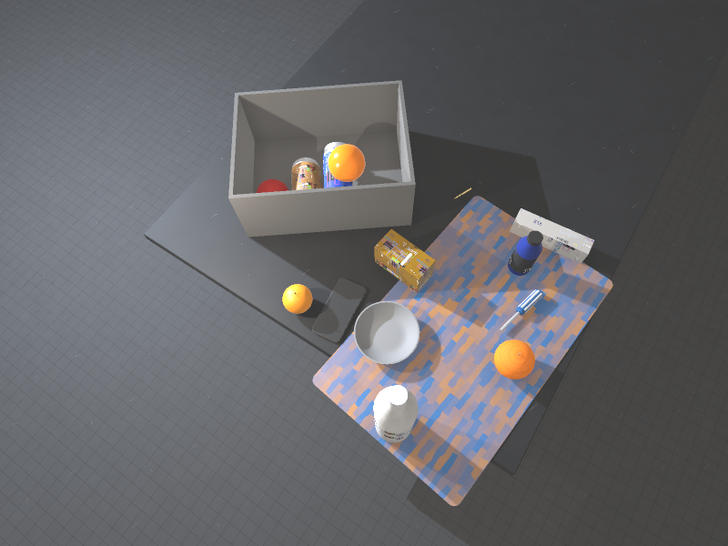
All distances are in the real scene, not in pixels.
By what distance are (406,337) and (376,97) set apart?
0.589 metres

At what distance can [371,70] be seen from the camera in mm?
1421

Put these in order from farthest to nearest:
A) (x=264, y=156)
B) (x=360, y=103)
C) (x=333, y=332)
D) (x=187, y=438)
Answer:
1. (x=187, y=438)
2. (x=264, y=156)
3. (x=360, y=103)
4. (x=333, y=332)

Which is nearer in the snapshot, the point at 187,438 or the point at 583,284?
the point at 583,284

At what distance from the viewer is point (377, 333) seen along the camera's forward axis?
1083 millimetres

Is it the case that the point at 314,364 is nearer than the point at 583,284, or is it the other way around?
the point at 583,284

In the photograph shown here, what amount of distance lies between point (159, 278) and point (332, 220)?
1141 millimetres

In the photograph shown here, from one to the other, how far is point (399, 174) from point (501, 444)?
68.4 centimetres

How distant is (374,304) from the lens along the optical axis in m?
1.087

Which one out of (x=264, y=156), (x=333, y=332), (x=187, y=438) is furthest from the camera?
(x=187, y=438)

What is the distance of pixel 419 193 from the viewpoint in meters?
1.239

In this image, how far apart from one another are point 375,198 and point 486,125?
451 millimetres

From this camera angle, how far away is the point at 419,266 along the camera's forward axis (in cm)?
106.9

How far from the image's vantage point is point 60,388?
1825 millimetres

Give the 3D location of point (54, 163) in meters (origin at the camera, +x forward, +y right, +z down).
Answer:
(2.266, -1.428, -0.505)

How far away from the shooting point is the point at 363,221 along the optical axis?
1.172 meters

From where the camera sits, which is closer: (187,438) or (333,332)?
(333,332)

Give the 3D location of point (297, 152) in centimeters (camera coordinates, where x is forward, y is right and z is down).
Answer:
(130.2, -17.7, -31.9)

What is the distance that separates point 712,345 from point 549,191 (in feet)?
3.635

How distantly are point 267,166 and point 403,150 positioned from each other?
14.49 inches

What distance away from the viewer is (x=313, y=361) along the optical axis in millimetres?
1834

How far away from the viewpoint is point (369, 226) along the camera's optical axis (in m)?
1.193

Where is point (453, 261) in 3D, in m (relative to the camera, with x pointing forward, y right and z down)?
(1.154, 0.211, -0.027)
